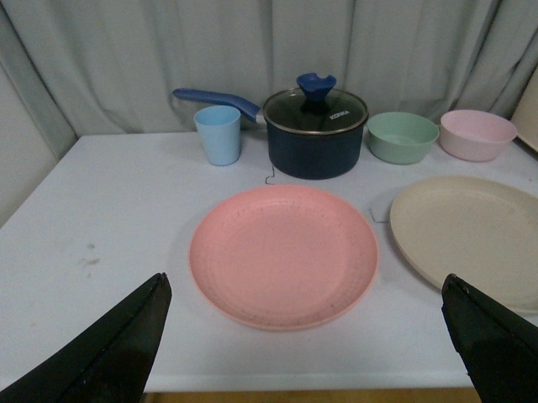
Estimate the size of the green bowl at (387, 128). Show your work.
True span: about 11.0 cm
Edges: (369, 138), (436, 138)
Apparent span = 436 - 369 = 67 px
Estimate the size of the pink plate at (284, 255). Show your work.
True span: about 22.1 cm
Edges: (189, 257), (377, 257)
Apparent span = 377 - 189 = 188 px
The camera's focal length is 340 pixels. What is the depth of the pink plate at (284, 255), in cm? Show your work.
Depth = focal length * true span / apparent span = 340 * 22.1 / 188 = 40.0 cm
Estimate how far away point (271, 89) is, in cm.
60.3
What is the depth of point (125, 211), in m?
0.509
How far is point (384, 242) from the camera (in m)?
0.442
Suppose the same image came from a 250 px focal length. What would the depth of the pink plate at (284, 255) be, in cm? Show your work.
Depth = focal length * true span / apparent span = 250 * 22.1 / 188 = 29.4 cm
